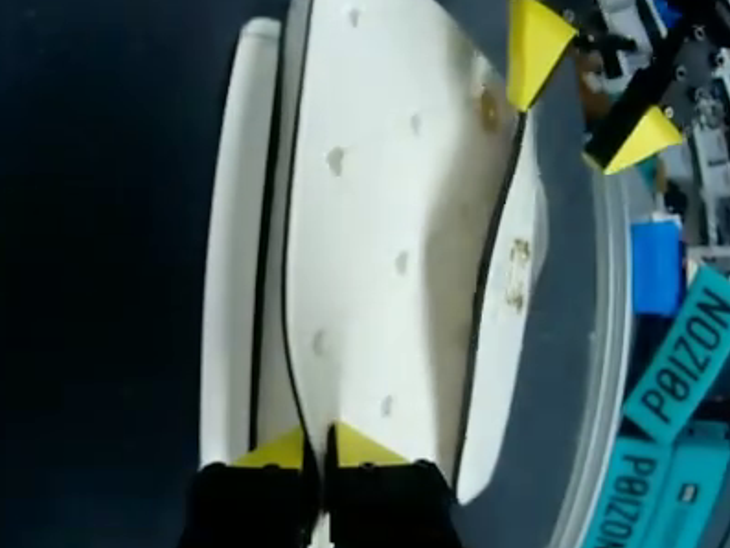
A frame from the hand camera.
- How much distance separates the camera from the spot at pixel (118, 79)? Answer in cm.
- 10.2 cm
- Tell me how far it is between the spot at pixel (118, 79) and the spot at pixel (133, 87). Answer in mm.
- 6 mm
